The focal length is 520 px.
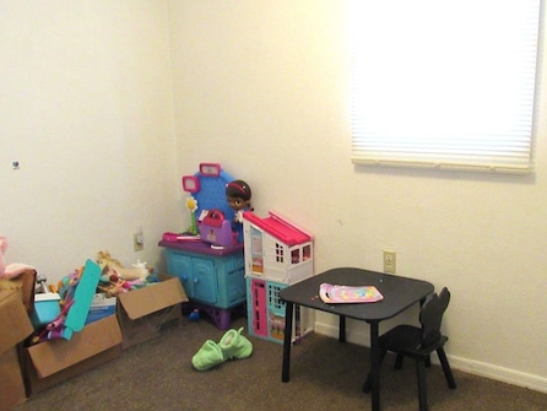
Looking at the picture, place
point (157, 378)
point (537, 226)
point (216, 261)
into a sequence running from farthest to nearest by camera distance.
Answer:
1. point (216, 261)
2. point (157, 378)
3. point (537, 226)

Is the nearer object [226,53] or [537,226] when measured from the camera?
[537,226]

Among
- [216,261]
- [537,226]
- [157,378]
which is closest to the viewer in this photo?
[537,226]

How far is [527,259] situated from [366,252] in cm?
79

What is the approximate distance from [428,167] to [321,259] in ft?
2.68

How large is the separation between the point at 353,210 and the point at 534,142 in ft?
3.02

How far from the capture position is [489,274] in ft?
7.35

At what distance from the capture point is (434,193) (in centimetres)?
234

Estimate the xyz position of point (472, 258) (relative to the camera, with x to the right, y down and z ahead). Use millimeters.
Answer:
(900, 238, 2279)

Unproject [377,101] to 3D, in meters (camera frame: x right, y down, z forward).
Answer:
(0.49, -0.49, 2.44)

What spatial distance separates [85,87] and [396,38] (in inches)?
64.1

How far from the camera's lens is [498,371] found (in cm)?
227

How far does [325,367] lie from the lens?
8.10ft

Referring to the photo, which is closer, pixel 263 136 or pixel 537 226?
pixel 537 226

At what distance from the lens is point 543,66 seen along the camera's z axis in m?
1.99

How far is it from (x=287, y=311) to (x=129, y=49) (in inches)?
69.8

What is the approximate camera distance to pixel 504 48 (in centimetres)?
205

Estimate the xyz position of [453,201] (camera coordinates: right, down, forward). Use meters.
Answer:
(0.81, -0.02, 2.29)

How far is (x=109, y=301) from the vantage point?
263 cm

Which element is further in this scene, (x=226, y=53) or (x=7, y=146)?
(x=226, y=53)

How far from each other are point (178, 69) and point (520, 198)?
214 cm

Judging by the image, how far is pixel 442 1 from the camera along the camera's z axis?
2187mm

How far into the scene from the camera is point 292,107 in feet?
9.14
